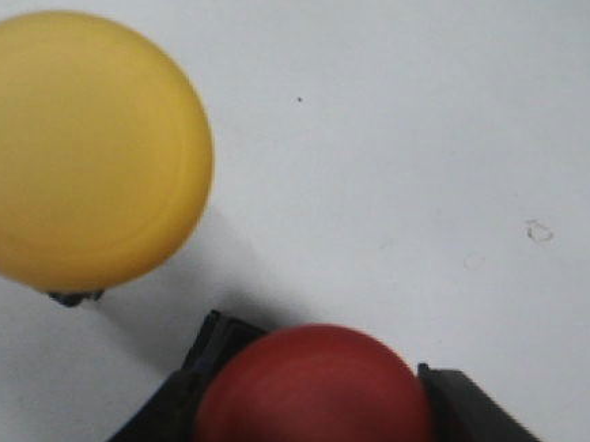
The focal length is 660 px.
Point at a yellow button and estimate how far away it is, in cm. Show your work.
Location: (64, 139)
Edge pixels: (64, 12), (64, 291)
Span in pixels = 291 - 12 = 279 px
Physical span ≈ 3.8 cm
Distance from the camera = focal length × physical span / span in pixels = 660 × 3.8 / 279 = 9.0 cm
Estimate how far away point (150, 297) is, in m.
0.165
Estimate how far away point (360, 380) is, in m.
0.103
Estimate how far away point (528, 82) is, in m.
0.199
